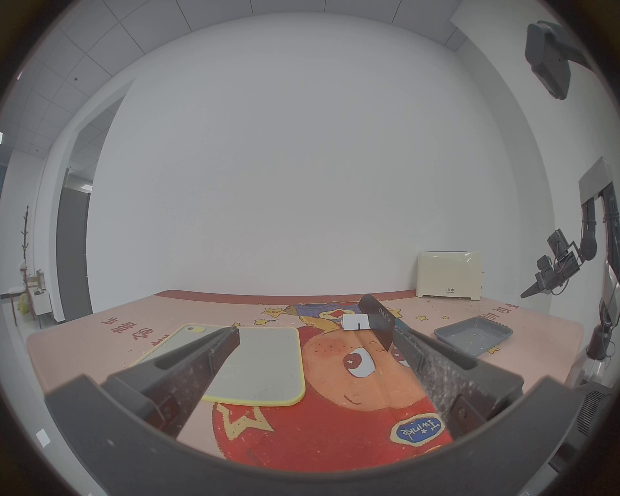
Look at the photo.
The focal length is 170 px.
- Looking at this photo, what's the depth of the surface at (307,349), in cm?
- About 26.3 centimeters.
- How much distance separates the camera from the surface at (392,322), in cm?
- About 24.3 centimeters.
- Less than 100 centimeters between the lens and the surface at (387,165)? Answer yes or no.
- Yes.
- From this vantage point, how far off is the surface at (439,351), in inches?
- About 2.4 inches.
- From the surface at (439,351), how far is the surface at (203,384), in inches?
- About 4.4 inches.
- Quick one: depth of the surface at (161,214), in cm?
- About 56.6 centimeters.
